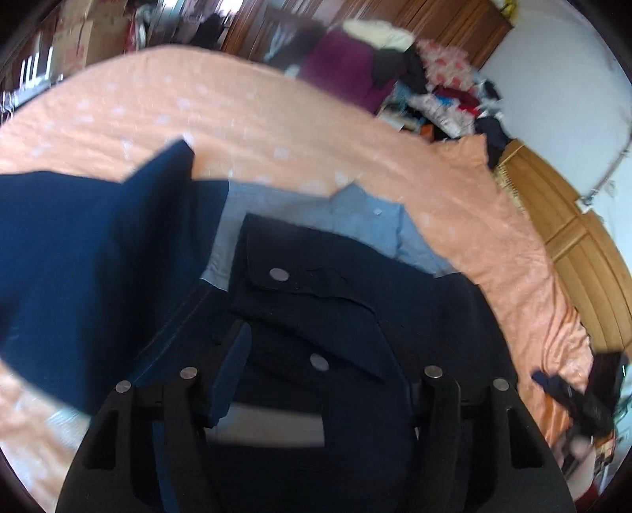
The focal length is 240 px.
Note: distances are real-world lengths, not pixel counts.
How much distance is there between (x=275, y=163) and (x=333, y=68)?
111.8cm

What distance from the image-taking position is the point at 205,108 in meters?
0.36

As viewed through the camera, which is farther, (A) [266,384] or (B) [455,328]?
(B) [455,328]

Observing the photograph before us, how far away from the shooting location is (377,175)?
1.589 ft

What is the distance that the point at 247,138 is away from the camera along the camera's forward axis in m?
0.35

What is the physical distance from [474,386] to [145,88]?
0.64 metres

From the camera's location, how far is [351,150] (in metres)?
0.51

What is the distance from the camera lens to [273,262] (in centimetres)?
21.1

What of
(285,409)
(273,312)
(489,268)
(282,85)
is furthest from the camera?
(282,85)

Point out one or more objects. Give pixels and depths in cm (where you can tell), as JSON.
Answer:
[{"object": "wooden headboard", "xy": [573, 245]}, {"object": "orange bed sheet", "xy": [237, 118], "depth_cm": 38.1}, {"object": "dark navy garment", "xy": [316, 284], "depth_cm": 21.7}, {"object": "light blue shirt", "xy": [356, 213], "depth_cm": 32.7}]

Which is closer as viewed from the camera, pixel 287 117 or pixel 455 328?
pixel 455 328

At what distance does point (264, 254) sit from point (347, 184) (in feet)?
0.81

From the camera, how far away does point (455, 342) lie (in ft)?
0.88

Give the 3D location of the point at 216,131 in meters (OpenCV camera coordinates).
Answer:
(-0.156, -0.212, 0.327)

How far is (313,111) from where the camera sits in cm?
59.9

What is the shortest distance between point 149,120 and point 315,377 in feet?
1.38

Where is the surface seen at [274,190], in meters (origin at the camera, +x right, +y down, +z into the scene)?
(-0.049, -0.090, 0.291)

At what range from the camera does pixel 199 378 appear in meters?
0.07
